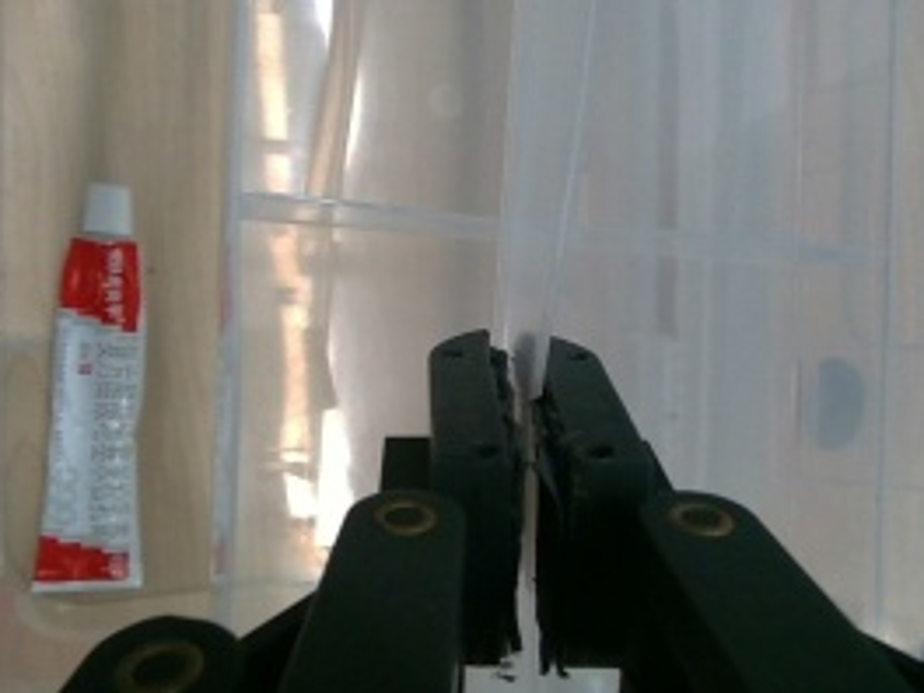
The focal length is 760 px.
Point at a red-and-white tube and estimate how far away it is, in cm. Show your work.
Pixel: (92, 390)
Opposite edges: (87, 590), (93, 188)
Size in pixels = sqrt((93 - 87)^2 + (590 - 188)^2) = 402 px
Actual size ≈ 13.1 cm
Depth = focal length * actual size / size in pixels = 760 * 13.1 / 402 = 24.8 cm
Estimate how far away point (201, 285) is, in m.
0.261
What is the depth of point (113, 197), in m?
0.249
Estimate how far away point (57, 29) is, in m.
0.248
